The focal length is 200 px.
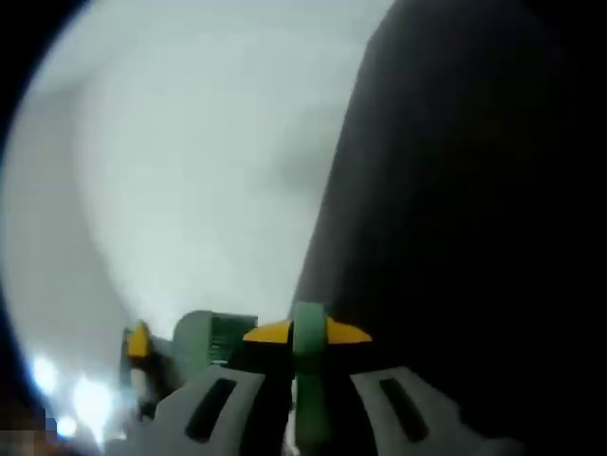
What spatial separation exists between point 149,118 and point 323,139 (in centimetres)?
68.2

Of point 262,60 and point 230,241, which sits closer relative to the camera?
point 262,60

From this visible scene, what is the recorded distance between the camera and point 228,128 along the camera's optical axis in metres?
0.557

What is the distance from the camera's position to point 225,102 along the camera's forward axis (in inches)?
19.97

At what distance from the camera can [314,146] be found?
58.8 cm

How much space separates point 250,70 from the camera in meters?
0.452

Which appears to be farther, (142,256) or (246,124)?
(142,256)

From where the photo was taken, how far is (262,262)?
33.66 inches

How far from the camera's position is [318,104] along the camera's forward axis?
1.687 ft

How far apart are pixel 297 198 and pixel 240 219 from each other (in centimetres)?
24.0

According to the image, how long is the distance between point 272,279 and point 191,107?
799mm

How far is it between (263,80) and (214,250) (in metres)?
0.708

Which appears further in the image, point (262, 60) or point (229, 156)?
point (229, 156)

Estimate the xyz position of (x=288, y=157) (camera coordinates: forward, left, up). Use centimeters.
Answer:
(60.9, 5.2, 23.0)

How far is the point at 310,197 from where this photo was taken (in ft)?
2.236

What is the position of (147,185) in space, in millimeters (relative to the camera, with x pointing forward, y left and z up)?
(667, 694, 193)

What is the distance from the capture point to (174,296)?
3.536ft

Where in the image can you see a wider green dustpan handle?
[309,389]

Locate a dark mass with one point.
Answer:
(455,237)
